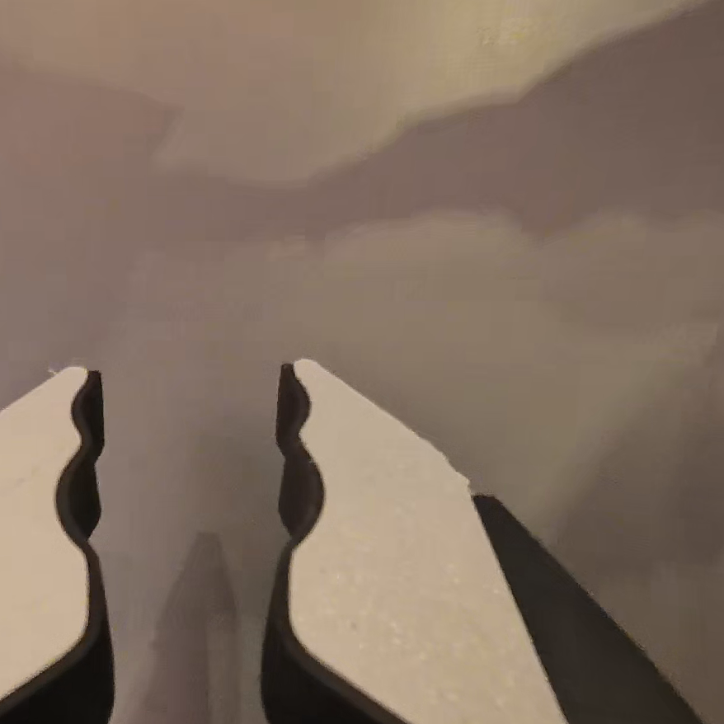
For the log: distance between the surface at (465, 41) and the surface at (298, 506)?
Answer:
Approximately 18.8 cm.
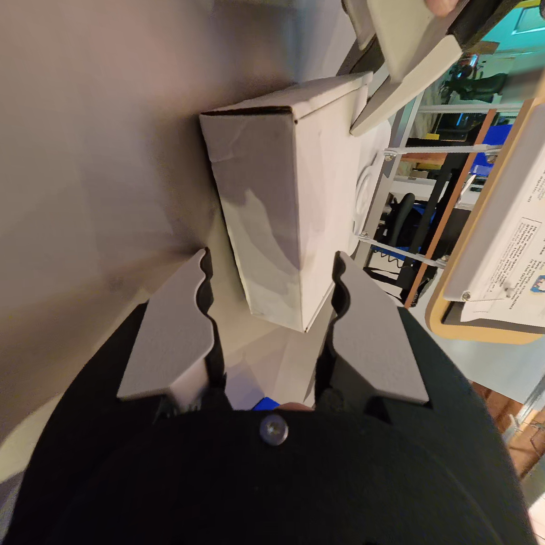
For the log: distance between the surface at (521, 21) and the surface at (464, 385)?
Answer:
Approximately 651.3 cm.
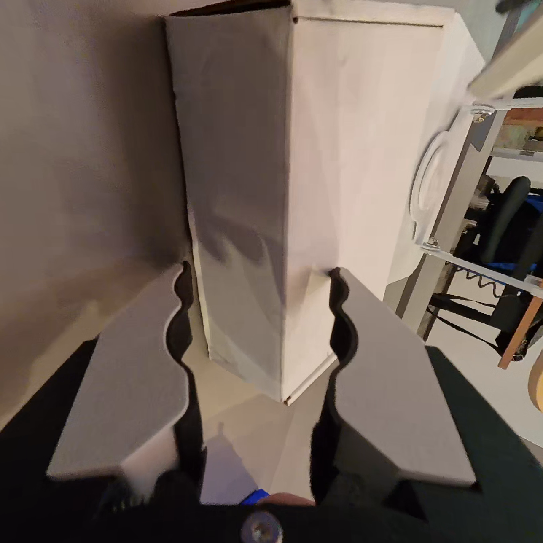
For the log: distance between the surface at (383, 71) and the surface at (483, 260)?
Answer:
Approximately 257.4 cm.
